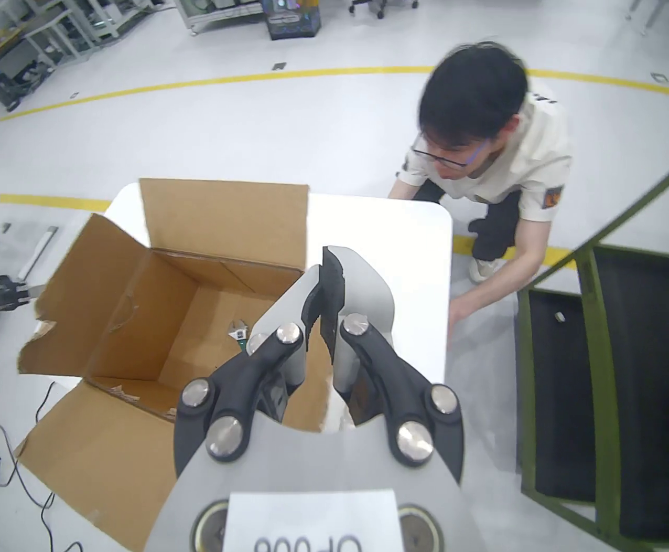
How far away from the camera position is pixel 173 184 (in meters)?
0.372

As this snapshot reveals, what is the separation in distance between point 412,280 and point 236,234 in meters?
0.341

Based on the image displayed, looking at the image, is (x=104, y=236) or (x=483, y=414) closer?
(x=104, y=236)

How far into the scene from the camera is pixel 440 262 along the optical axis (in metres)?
0.513

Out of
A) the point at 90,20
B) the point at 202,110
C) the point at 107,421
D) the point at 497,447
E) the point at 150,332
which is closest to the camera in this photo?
the point at 107,421

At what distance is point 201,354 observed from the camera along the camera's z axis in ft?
1.652

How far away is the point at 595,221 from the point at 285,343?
1.859 meters

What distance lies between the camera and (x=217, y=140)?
71.47 inches

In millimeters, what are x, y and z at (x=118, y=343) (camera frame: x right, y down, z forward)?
(-339, 106, 372)

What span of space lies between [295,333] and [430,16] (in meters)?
3.617

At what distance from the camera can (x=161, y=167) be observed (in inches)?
69.22

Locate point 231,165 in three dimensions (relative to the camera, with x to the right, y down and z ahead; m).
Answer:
(-0.731, -0.783, 1.690)

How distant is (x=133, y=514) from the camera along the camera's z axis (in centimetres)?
23.2

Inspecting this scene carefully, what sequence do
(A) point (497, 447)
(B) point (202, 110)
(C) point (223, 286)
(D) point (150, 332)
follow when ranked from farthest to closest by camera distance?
(B) point (202, 110), (A) point (497, 447), (C) point (223, 286), (D) point (150, 332)

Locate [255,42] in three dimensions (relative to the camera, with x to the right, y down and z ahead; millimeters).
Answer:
(-843, -2485, 2400)

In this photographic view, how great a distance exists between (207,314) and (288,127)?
5.668 feet

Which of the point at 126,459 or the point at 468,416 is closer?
the point at 126,459

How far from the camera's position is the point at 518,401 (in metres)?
0.953

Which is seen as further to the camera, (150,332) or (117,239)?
(150,332)

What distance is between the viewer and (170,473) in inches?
10.59

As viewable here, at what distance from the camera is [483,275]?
112.0 centimetres

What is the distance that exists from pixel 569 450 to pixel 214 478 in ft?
3.729

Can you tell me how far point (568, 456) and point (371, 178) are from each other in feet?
4.905
